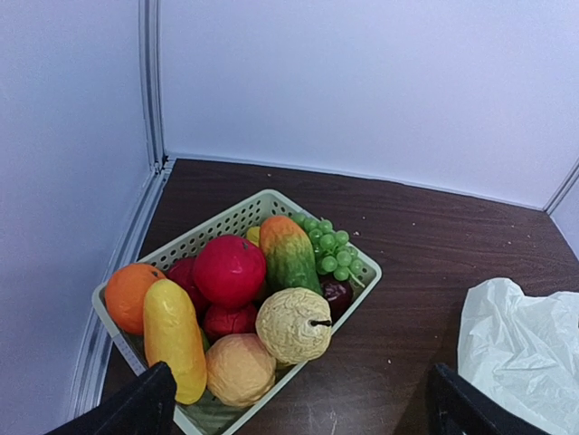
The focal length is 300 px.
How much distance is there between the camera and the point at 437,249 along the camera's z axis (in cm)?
54.6

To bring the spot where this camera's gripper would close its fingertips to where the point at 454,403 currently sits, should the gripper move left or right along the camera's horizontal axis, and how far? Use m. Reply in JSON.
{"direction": "right", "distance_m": 0.045}

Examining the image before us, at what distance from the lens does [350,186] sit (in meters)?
0.634

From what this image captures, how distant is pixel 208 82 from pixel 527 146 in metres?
0.801

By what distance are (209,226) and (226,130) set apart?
295 millimetres

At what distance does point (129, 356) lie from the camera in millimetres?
241

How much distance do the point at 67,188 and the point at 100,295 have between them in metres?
0.142

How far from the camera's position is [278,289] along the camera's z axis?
319 mm

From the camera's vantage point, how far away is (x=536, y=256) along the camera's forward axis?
0.594 metres

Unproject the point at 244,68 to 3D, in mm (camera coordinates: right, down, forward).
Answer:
(-97, -295, 510)

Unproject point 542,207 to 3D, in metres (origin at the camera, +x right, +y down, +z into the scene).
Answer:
(0.820, -0.066, 0.789)

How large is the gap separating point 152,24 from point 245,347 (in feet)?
1.756

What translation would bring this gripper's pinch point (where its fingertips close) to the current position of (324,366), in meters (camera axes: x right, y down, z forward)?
(0.034, 0.123, 0.264)

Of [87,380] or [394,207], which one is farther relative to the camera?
[394,207]

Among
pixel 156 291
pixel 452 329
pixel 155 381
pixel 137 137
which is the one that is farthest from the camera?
pixel 137 137

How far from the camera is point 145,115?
532 millimetres

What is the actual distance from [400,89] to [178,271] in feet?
1.719

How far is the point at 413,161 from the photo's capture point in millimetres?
671

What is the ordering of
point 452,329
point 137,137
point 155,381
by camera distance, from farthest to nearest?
point 137,137
point 452,329
point 155,381

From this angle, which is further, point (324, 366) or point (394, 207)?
point (394, 207)

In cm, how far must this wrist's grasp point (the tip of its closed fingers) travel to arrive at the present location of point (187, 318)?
17.3

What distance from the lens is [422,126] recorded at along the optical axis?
1.991 ft

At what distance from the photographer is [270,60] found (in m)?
0.502

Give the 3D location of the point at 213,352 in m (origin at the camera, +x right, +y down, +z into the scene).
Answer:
(-0.080, 0.120, 0.269)

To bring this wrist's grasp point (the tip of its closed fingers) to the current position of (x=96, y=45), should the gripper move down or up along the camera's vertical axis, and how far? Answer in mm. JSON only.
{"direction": "up", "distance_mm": 293}

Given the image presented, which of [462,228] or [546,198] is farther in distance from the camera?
[546,198]

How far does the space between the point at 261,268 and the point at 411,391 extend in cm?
26.0
